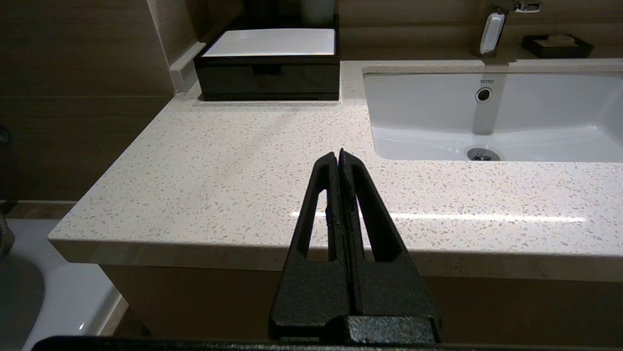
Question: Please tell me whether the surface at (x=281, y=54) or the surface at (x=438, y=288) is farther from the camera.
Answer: That's the surface at (x=281, y=54).

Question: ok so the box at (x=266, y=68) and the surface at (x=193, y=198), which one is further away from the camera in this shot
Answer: Farther: the box at (x=266, y=68)

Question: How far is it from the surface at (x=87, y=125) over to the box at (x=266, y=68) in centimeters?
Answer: Roughly 36.1 centimeters.

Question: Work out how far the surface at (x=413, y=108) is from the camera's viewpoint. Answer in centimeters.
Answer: About 64.8 centimeters.

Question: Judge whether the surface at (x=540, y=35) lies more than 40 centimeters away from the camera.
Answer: Yes.

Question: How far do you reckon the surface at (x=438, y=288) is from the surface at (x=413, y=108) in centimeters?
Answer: About 42.2 centimeters apart.

